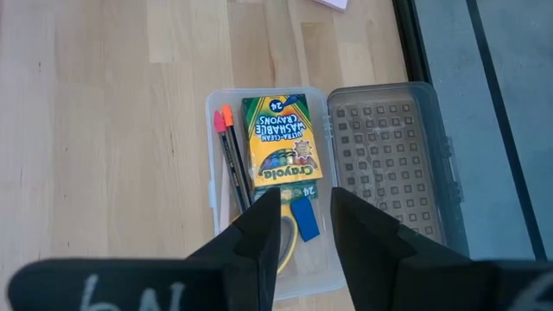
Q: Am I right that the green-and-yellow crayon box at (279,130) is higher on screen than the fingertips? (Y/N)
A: Y
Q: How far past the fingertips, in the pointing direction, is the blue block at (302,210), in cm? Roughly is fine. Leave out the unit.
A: 17
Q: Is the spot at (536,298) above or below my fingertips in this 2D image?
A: below
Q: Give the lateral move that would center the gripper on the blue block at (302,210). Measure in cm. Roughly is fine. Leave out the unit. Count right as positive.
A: 2
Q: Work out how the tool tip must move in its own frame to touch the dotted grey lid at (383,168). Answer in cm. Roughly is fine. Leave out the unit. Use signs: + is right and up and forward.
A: 12, -8, 22
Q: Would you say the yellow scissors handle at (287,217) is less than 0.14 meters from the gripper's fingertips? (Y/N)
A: N
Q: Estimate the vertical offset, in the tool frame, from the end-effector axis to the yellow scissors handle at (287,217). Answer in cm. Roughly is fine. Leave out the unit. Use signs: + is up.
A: -12
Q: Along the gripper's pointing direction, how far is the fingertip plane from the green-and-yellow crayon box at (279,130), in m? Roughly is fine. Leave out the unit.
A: 0.19
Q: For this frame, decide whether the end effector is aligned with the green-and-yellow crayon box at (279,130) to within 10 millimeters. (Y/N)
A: N
